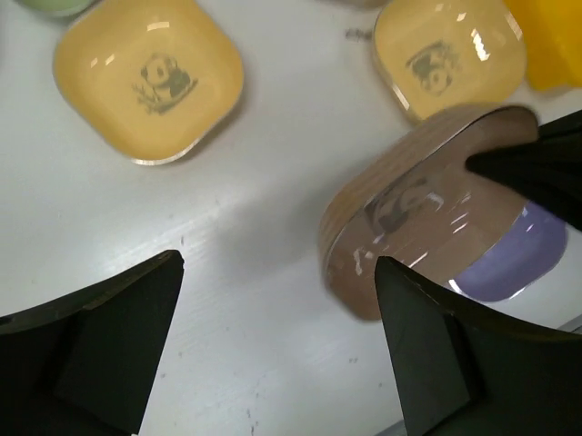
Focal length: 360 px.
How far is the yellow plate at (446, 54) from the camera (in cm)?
37.7
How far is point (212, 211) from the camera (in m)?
0.348
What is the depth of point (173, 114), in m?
0.343
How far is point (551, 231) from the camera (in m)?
0.375
